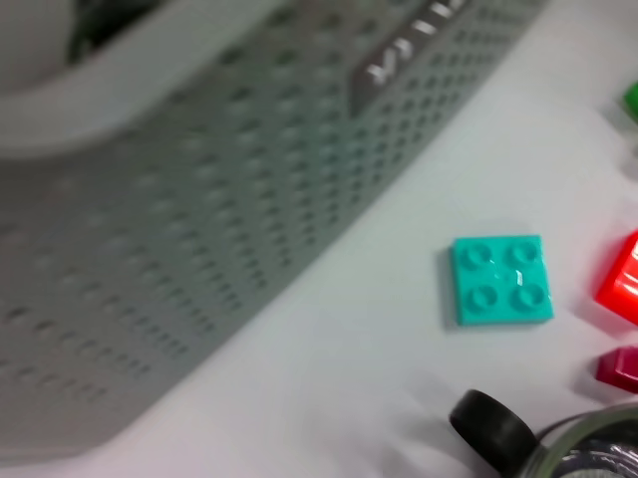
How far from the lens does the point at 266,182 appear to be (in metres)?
0.135

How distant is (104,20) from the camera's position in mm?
194

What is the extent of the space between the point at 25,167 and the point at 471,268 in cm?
17.2

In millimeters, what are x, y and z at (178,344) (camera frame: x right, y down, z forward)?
(-38, 29, 173)

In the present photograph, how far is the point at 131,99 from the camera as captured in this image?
0.246 feet

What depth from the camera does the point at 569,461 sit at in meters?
0.189

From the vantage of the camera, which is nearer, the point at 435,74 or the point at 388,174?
the point at 435,74

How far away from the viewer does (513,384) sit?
0.707 ft

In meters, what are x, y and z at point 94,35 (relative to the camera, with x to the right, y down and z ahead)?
(-0.071, -0.068, 0.199)

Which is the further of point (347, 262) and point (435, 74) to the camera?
point (347, 262)

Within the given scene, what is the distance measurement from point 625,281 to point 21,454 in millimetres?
199

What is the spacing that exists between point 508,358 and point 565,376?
0.066ft

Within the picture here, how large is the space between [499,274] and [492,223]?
0.083ft

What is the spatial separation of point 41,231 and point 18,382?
0.150ft

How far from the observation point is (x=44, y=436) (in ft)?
0.507

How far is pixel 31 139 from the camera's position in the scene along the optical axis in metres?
0.071

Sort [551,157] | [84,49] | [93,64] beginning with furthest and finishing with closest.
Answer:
[551,157] > [84,49] > [93,64]

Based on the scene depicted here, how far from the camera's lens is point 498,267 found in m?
0.220

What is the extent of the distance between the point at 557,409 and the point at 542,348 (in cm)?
2.2

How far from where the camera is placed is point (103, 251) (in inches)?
4.15

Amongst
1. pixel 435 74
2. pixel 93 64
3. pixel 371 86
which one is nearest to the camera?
pixel 93 64

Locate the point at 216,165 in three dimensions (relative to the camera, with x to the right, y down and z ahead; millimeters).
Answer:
(-18, -14, 112)
